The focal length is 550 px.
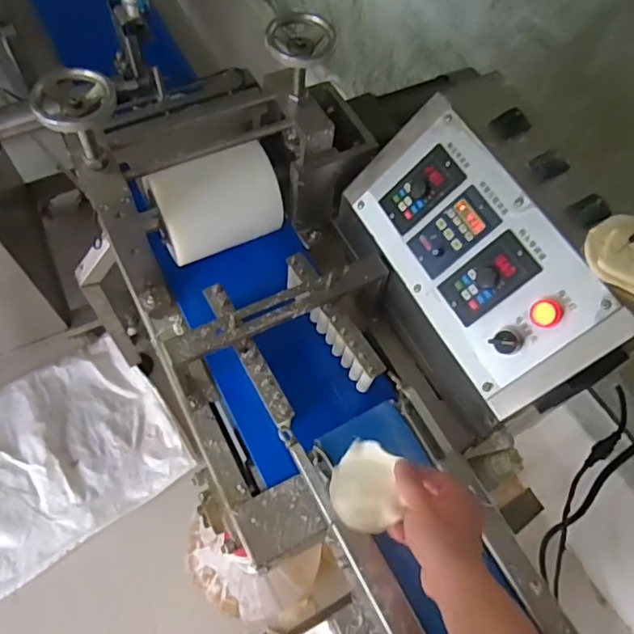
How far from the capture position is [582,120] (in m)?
0.826

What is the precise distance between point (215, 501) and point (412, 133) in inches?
19.54

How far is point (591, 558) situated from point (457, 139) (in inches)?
43.42

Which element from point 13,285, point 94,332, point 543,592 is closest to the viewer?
point 543,592

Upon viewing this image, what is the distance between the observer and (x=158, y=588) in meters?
1.340

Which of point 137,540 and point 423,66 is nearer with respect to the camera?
point 423,66

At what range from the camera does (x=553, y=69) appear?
32.41 inches

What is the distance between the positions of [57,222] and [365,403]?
4.322ft

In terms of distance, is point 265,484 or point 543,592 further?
point 265,484

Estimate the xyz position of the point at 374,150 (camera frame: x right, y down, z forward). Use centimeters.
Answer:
(7.4, -21.3, 71.1)

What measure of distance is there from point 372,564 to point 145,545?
0.969m

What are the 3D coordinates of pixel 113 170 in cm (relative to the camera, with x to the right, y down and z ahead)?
(-22.2, -16.1, 60.7)

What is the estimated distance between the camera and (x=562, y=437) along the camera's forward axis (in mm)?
1204

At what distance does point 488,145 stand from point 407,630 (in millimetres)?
510

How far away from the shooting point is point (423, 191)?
649 mm

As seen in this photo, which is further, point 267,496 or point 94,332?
point 94,332

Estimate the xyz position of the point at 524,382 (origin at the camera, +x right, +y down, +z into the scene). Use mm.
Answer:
(217, 69, 582)

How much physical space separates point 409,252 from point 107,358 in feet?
3.725

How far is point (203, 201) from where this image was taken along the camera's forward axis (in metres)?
0.700

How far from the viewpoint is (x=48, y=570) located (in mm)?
1293

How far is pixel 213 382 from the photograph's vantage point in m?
0.701

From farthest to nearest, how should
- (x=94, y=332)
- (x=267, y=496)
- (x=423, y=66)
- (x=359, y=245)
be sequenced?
(x=94, y=332)
(x=423, y=66)
(x=359, y=245)
(x=267, y=496)

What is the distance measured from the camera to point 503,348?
0.585 metres
